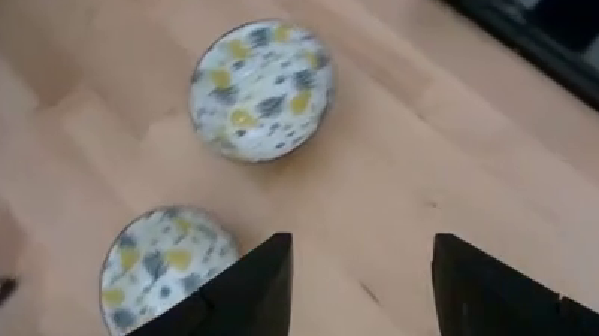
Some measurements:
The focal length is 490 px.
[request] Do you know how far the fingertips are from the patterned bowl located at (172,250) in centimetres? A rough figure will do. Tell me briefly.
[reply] 34 centimetres, roughly.
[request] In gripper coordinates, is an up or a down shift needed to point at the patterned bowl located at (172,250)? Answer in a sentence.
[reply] Go down.
